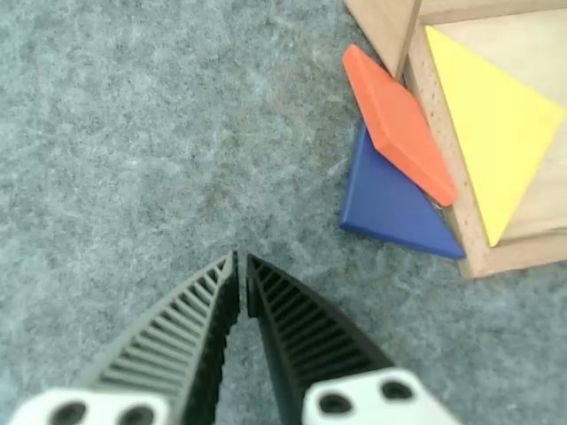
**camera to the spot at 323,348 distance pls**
88 mm

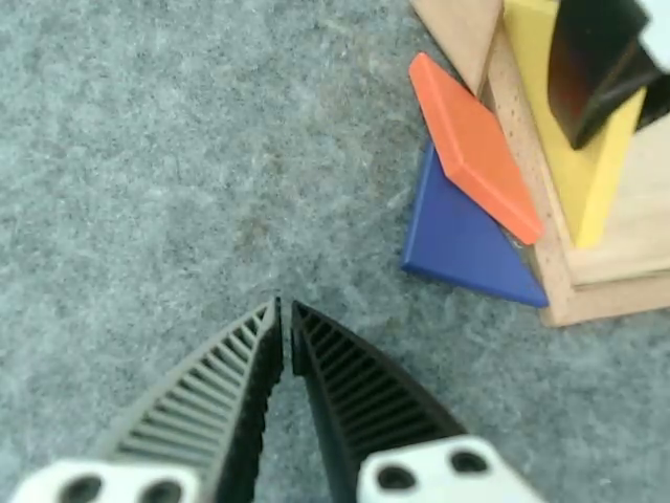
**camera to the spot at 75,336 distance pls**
134 mm

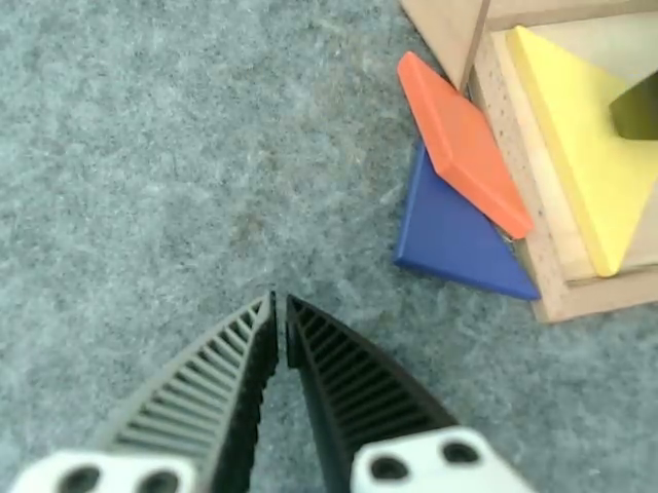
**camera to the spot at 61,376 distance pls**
131 mm

